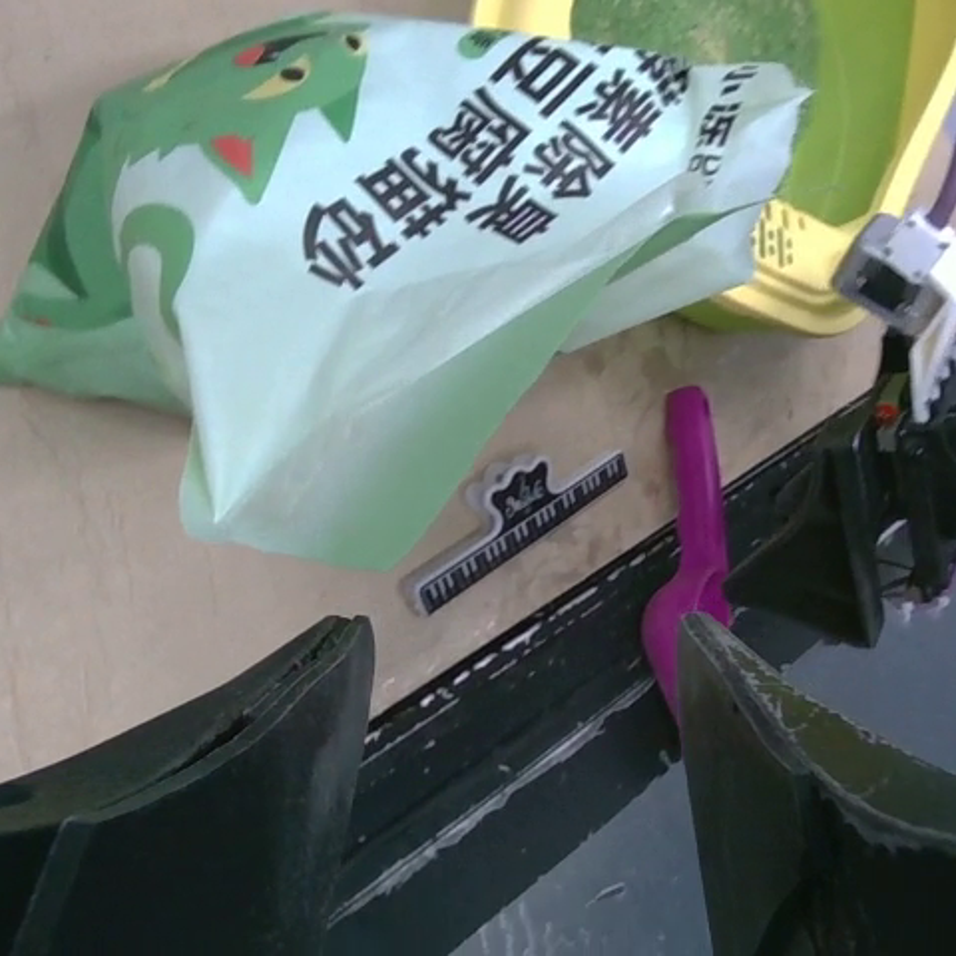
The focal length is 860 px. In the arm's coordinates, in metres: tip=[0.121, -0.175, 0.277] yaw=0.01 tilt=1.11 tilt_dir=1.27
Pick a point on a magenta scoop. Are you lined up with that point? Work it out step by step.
Magenta scoop: pixel (692, 443)
Where the gripper would land, going straight down: (224, 643)
Error right in the picture ≈ 0.242 m
Error up in the picture ≈ 0.115 m
Picture right, in the arm's axes = (cos(yaw), sin(yaw)) = (cos(0.01), sin(0.01)) = (1.000, 0.010)
Picture up, in the arm's axes = (-sin(yaw), cos(yaw)) = (-0.010, 1.000)
Move = error right · picture right + error up · picture up = 0.242 · (1.000, 0.010) + 0.115 · (-0.010, 1.000) = (0.241, 0.117) m
Target = tip + move = (0.121, -0.175) + (0.241, 0.117) = (0.362, -0.058) m
Distance to move = √(0.241² + 0.117²) = 0.268 m
Lined up (within 0.02 m)? 0.268 ≥ 0.02, so no
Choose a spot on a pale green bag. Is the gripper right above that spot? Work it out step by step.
Pale green bag: pixel (387, 204)
Where the gripper would land, going straight down: (224, 643)
Error right in the picture ≈ 0.009 m
Error up in the picture ≈ 0.133 m
Picture right, in the arm's axes = (cos(yaw), sin(yaw)) = (cos(0.01), sin(0.01)) = (1.000, 0.010)
Picture up, in the arm's axes = (-sin(yaw), cos(yaw)) = (-0.010, 1.000)
Move = error right · picture right + error up · picture up = 0.009 · (1.000, 0.010) + 0.133 · (-0.010, 1.000) = (0.008, 0.133) m
Target = tip + move = (0.121, -0.175) + (0.008, 0.133) = (0.129, -0.042) m
Distance to move = √(0.008² + 0.133²) = 0.133 m
Lined up (within 0.02 m)? 0.133 ≥ 0.02, so no
